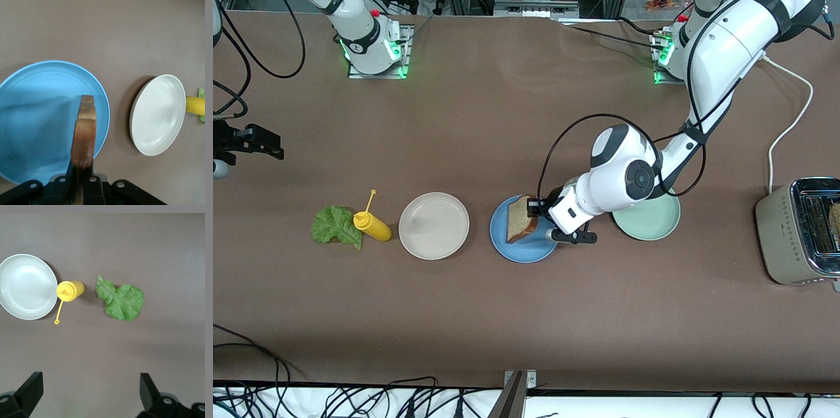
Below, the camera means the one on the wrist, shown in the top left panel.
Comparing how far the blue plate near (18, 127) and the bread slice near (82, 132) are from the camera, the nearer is the bread slice.
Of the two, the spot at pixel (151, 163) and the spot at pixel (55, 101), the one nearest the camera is the spot at pixel (55, 101).
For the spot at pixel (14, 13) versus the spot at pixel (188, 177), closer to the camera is the spot at pixel (14, 13).
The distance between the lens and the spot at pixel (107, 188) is five inches.
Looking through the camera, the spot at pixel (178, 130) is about nineteen inches away.
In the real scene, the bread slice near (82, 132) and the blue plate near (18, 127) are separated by six inches, point to point.
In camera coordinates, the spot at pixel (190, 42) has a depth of eighteen inches.
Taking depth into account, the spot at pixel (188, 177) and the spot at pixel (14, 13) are twenty-eight inches apart.
